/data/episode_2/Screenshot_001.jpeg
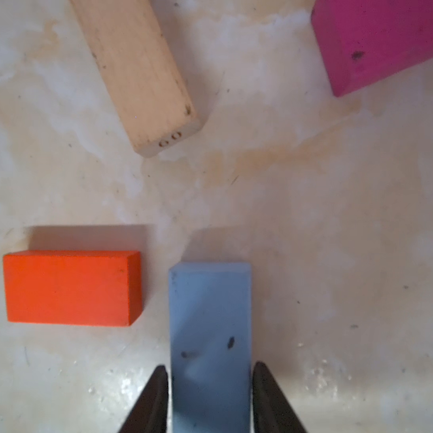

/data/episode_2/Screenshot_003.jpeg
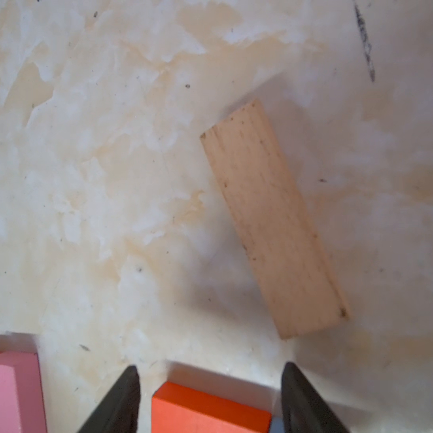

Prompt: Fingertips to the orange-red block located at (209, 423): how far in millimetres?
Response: 23mm

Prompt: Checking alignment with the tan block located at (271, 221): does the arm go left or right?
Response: right

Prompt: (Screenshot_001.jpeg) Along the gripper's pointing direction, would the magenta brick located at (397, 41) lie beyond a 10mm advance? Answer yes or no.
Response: yes

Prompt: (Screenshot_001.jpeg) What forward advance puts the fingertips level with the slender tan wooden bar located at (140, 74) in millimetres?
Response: 38mm

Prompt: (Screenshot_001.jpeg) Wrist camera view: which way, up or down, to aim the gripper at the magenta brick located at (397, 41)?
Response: up

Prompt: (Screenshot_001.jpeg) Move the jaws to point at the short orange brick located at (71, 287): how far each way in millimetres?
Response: 50mm left / 26mm up

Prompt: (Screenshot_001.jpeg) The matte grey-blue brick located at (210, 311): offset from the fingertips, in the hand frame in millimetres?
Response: 1mm right / 26mm up / 7mm forward

